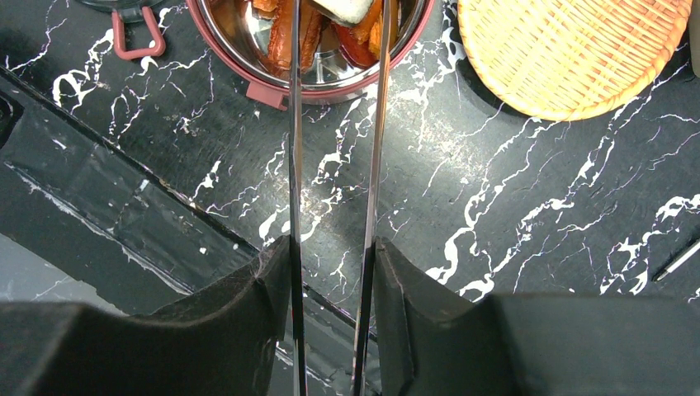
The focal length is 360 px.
With the gripper as reference, the round woven orange-tan plate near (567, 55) sits to the right.
Measured from the fingertips, the round maroon steel-lined lunch-box bowl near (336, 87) is 10.4 cm away.
Along the tool axis, the round woven orange-tan plate sits beyond the tool tip by 19.0 cm.
